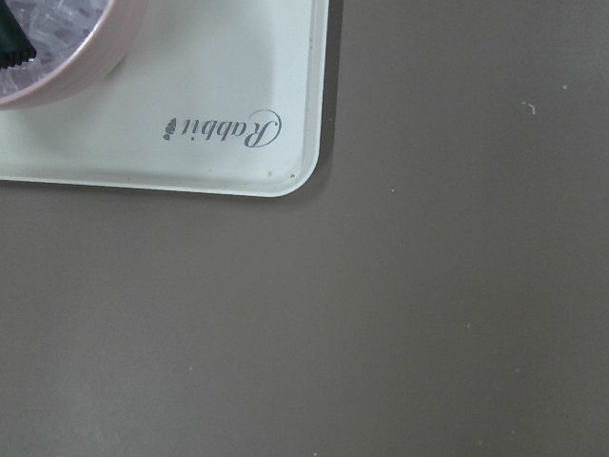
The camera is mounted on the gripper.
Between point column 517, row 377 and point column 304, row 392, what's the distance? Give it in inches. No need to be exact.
6
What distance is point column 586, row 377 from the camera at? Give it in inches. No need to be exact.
12
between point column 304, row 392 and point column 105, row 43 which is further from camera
point column 304, row 392
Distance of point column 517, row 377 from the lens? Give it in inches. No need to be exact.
13
